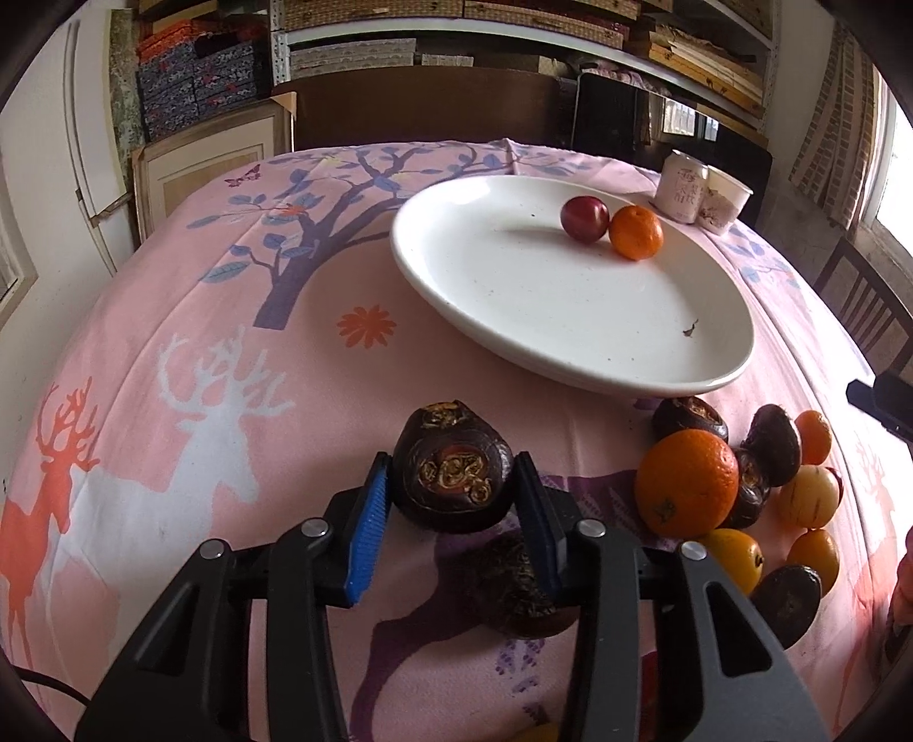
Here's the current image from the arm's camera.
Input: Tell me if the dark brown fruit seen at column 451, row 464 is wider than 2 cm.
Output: yes
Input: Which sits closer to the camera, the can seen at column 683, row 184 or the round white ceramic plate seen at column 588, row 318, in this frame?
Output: the round white ceramic plate
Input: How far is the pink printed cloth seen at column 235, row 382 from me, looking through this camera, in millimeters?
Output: 158 mm
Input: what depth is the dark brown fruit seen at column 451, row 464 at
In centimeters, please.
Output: 10 cm
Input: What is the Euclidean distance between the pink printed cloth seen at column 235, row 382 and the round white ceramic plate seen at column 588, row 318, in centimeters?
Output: 20 cm
